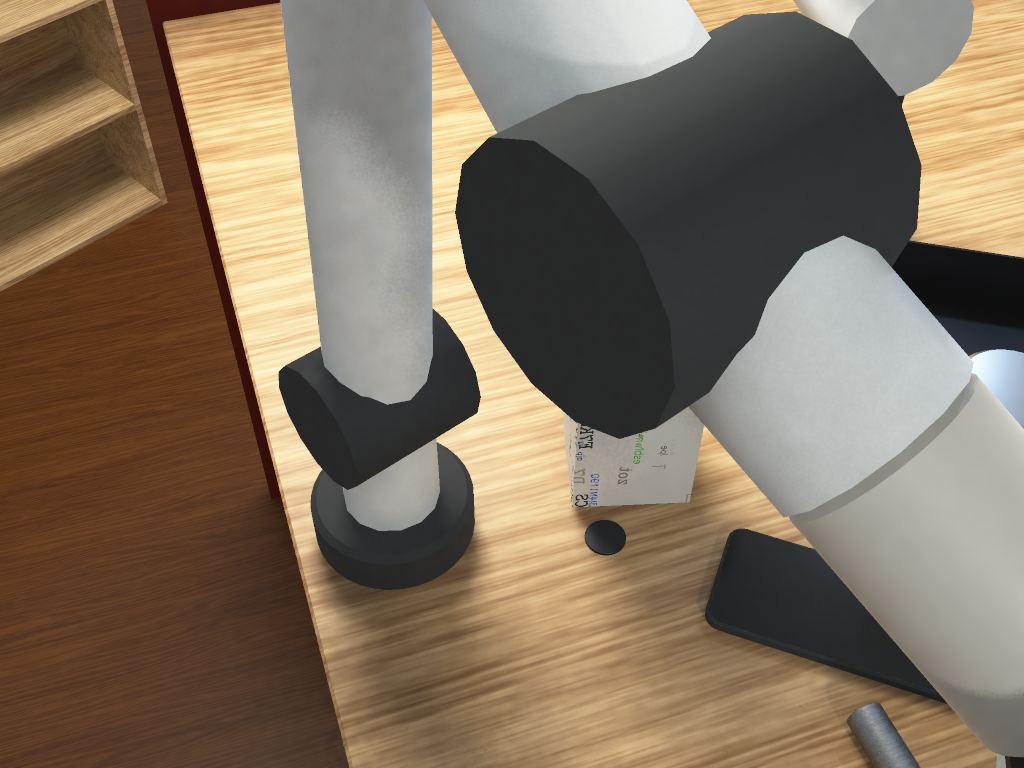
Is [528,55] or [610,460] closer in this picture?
[528,55]

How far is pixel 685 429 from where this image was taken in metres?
0.690

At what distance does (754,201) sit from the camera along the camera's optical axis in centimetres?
24.5

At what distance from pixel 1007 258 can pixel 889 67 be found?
175 mm

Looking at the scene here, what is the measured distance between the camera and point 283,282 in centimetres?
88.6

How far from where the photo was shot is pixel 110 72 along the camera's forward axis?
2.016 metres

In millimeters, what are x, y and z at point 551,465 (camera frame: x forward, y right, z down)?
(766, 26, 54)

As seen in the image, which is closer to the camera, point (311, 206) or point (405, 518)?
point (311, 206)

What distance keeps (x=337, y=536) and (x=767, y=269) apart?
0.478 metres

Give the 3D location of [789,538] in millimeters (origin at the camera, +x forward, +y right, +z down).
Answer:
(727, 174, 97)

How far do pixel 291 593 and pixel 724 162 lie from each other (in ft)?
4.734

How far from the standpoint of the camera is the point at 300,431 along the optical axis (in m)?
0.650

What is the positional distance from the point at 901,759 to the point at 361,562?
31.5cm

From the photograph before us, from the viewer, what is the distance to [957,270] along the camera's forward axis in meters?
0.852

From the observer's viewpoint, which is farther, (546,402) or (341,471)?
(546,402)

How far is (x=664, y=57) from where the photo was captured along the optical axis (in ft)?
0.874

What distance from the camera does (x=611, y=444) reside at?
0.697m

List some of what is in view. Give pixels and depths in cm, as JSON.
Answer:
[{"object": "coin", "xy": [605, 537], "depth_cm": 72.4}]
